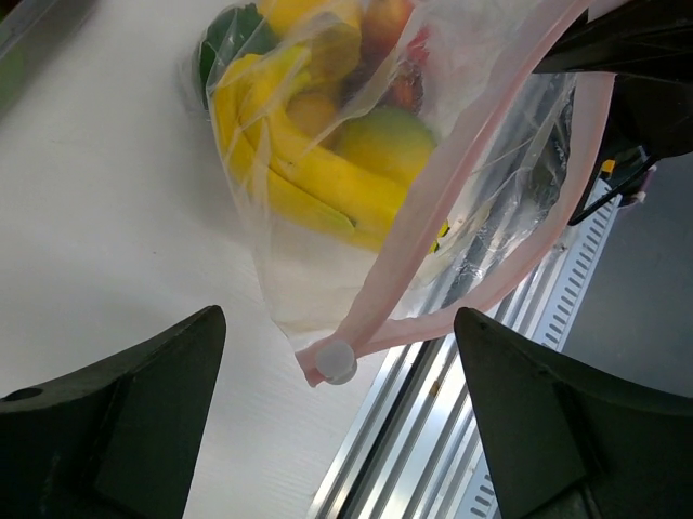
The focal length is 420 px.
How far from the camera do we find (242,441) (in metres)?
0.338

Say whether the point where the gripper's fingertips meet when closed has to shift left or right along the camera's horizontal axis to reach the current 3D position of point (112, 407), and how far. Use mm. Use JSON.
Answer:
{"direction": "left", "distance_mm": 41}

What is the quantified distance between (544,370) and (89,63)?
0.382 m

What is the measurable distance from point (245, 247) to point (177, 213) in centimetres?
5.9

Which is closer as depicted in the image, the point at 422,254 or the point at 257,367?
the point at 422,254

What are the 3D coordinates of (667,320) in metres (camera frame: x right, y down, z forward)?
(0.376, 0.067, 0.491)

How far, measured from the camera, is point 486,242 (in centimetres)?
42.5

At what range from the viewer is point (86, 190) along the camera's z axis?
317mm

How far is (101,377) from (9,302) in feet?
0.943

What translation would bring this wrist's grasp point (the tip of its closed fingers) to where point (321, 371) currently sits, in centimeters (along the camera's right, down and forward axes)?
(-0.9, 2.3, 1.7)

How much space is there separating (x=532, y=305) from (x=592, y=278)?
0.088m

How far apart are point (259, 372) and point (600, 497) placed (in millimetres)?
304

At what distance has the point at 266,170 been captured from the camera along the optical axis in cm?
24.7

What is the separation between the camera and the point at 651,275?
48.9 centimetres

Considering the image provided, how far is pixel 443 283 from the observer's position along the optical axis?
0.406 metres

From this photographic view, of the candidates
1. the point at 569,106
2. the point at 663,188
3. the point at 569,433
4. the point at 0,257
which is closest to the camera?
the point at 569,433

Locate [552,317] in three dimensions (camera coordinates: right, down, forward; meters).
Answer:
(0.215, 0.057, 0.441)

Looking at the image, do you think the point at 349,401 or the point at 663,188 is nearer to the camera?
the point at 349,401

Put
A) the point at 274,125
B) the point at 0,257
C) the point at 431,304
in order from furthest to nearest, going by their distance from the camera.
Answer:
the point at 431,304 → the point at 0,257 → the point at 274,125

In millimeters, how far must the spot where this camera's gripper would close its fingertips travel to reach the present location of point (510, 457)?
69

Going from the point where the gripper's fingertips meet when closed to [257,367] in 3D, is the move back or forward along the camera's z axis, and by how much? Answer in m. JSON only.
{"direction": "forward", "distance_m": 0.197}

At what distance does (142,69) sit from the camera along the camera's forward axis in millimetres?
336

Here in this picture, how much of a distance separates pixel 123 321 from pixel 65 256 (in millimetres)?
63

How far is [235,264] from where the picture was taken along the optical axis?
0.347 meters

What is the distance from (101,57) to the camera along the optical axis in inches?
12.89

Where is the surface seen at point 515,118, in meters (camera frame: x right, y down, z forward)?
(0.181, -0.157, 0.453)

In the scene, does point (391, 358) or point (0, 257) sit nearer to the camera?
point (0, 257)
